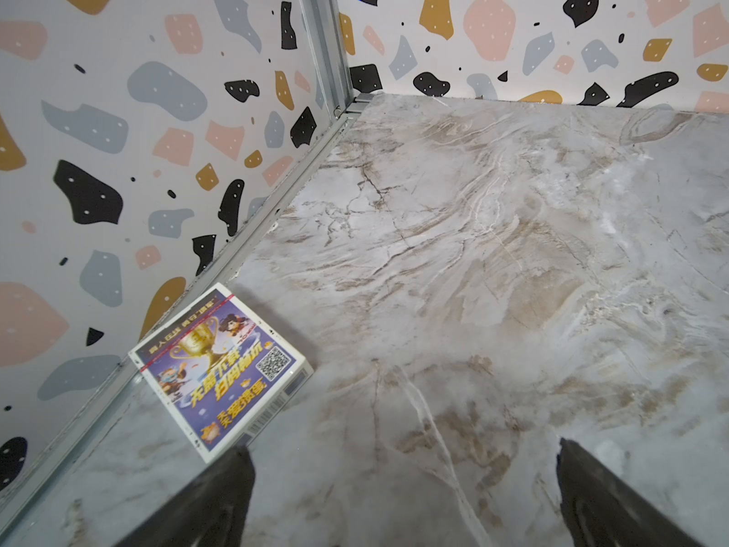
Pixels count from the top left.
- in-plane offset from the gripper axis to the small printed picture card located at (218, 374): Left by 10.0 centimeters and down by 2.7 centimeters
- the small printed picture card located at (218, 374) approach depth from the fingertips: 6.5 centimeters
